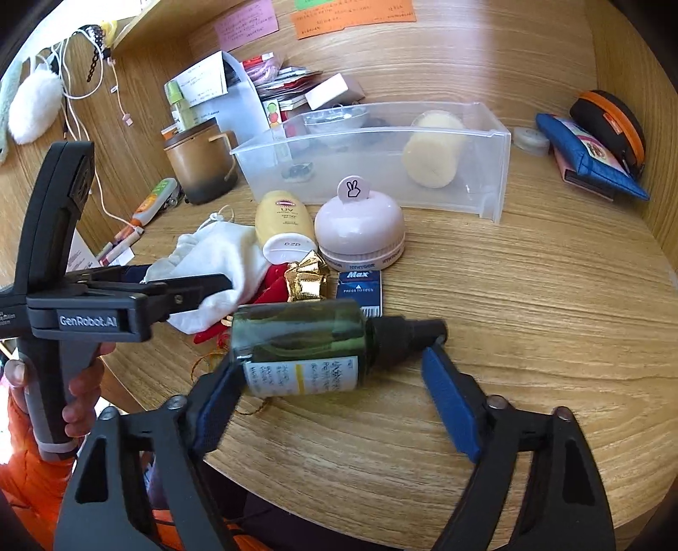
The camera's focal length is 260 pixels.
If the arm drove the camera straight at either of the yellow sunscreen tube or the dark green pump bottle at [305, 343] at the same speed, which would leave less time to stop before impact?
The dark green pump bottle
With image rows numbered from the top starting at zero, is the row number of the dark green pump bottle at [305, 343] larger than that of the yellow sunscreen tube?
Yes
